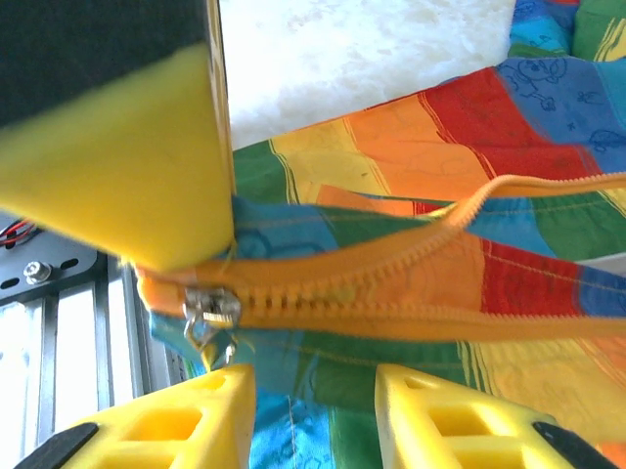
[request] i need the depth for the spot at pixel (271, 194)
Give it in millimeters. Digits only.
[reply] 225
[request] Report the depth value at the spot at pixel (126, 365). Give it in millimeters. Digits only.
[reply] 202
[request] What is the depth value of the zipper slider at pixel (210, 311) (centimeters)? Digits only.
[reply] 8.0
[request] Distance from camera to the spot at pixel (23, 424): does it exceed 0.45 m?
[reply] no
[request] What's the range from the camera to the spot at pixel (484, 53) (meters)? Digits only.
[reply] 0.326
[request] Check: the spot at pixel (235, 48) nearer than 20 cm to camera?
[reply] no
